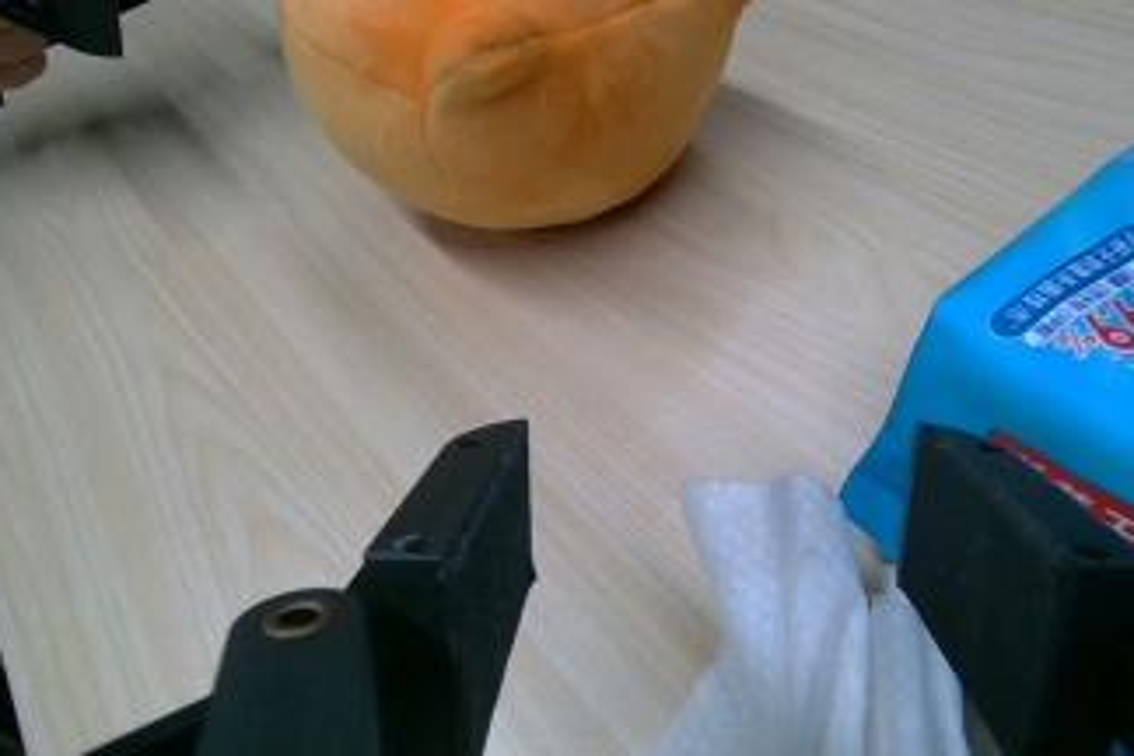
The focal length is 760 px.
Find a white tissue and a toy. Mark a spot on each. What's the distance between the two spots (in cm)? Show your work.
White tissue: pixel (810, 747), depth ≈ 13.1 cm
Toy: pixel (512, 110), depth ≈ 20.0 cm
Gap across the image ≈ 15.2 cm
Depth gap = 20.0 - 13.1 = 6.9 cm
Total distance = √(gap across the image² + depth gap²) = √(15.2² + 6.9²) = 16.7 cm
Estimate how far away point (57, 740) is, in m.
0.18
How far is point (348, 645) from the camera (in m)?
0.06
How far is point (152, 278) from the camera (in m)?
0.29
